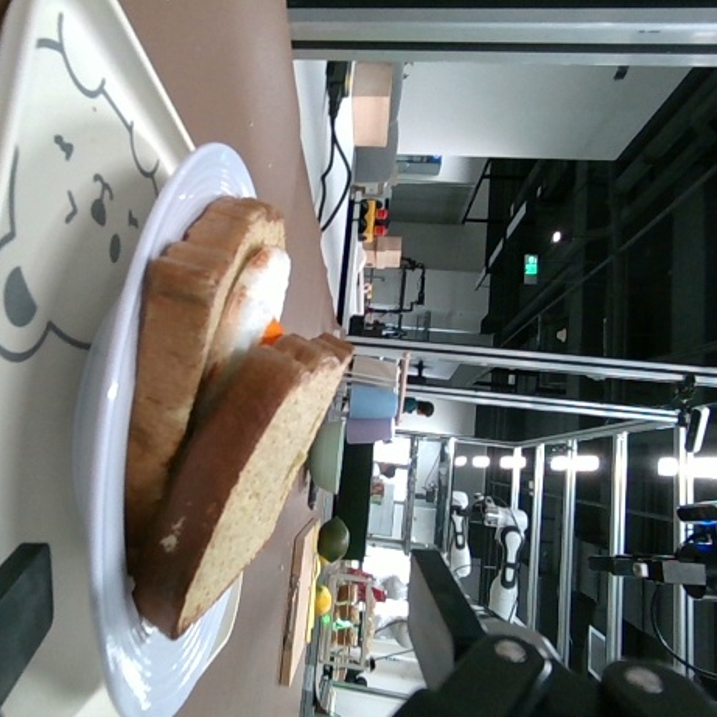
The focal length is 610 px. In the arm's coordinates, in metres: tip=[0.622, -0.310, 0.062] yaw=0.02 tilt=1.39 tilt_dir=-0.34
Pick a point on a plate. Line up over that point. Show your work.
Plate: at (151, 671)
Going straight down, the gripper lands at: (121, 563)
Error right in the picture ≈ 0.010 m
Error up in the picture ≈ -0.059 m
Picture right, in the arm's axes = (cos(yaw), sin(yaw)) = (cos(0.02), sin(0.02)) = (1.000, 0.020)
Picture up, in the arm's axes = (-sin(yaw), cos(yaw)) = (-0.020, 1.000)
Move = error right × picture right + error up × picture up = 0.010 × (1.000, 0.020) + (-0.059) × (-0.020, 1.000) = (0.011, -0.059) m
Target = tip + move = (0.622, -0.310) + (0.011, -0.059) = (0.633, -0.369) m
Length of the move = √(0.011² + (-0.059)²) = 0.060 m
Lined up to begin with (within 0.02 m)? 0.060 ≥ 0.02, so no
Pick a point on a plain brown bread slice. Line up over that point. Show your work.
Plain brown bread slice: at (244, 453)
Going straight down, the gripper lands at: (121, 563)
Error right in the picture ≈ 0.029 m
Error up in the picture ≈ 0.021 m
Picture right, in the arm's axes = (cos(yaw), sin(yaw)) = (cos(0.02), sin(0.02)) = (1.000, 0.020)
Picture up, in the arm's axes = (-sin(yaw), cos(yaw)) = (-0.020, 1.000)
Move = error right × picture right + error up × picture up = 0.029 × (1.000, 0.020) + 0.021 × (-0.020, 1.000) = (0.029, 0.022) m
Target = tip + move = (0.622, -0.310) + (0.029, 0.022) = (0.651, -0.288) m
Length of the move = √(0.029² + 0.022²) = 0.036 m
Lined up to begin with (within 0.02 m)? 0.036 ≥ 0.02, so no
